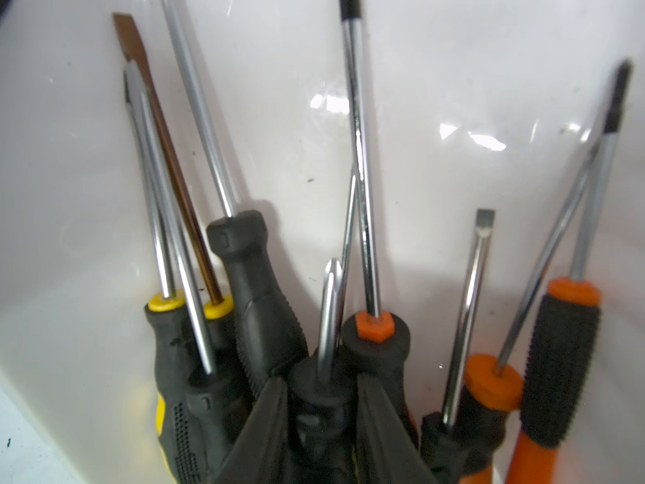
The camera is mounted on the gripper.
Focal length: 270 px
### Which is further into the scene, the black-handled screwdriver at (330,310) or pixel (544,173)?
black-handled screwdriver at (330,310)

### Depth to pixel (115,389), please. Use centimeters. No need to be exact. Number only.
11

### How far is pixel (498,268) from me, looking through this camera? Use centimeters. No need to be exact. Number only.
9

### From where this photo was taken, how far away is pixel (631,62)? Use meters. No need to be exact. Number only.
0.06

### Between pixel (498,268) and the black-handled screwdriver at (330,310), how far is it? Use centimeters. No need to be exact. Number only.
6

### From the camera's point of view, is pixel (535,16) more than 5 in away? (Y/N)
N

